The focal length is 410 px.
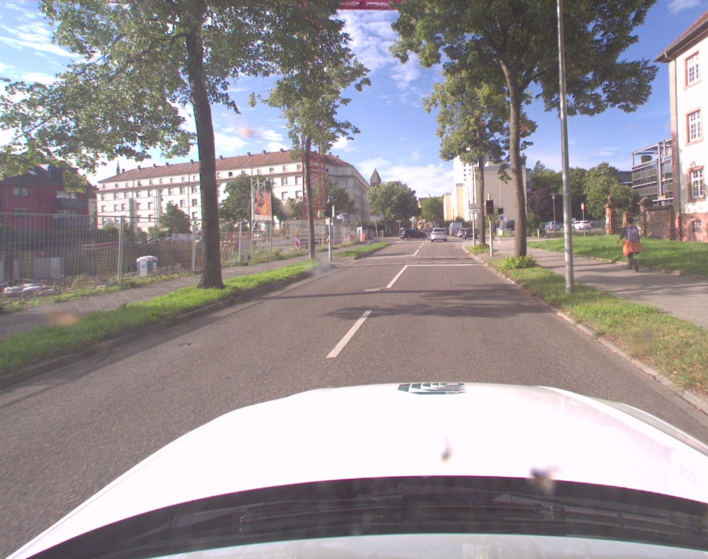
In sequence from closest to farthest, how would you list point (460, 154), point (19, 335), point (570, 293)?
1. point (19, 335)
2. point (570, 293)
3. point (460, 154)

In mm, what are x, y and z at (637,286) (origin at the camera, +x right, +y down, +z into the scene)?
(6506, 210, 8444)

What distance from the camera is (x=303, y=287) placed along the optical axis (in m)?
13.0

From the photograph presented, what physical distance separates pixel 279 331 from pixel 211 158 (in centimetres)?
572

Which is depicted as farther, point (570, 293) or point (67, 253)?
point (67, 253)

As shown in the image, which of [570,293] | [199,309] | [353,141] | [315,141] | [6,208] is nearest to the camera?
[570,293]

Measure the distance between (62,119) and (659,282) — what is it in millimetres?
13028

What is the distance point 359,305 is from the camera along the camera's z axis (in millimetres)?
8905

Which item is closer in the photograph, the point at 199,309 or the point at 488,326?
the point at 488,326

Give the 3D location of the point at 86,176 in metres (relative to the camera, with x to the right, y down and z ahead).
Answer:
(-5.28, -2.13, 9.19)

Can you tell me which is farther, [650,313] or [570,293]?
[570,293]

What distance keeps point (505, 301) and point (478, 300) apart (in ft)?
1.90

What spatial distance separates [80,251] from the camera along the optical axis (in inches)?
2135

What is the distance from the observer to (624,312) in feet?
19.8

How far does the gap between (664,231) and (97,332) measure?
2902 centimetres

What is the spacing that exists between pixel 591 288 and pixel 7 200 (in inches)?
2858

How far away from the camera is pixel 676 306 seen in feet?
20.6

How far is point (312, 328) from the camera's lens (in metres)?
7.18

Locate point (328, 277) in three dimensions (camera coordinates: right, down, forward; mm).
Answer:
(-793, -99, 15467)

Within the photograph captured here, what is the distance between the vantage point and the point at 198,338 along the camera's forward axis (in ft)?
23.2

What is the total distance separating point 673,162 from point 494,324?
79.7 ft

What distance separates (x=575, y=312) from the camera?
653 centimetres

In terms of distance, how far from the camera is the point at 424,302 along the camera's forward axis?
8.80 meters
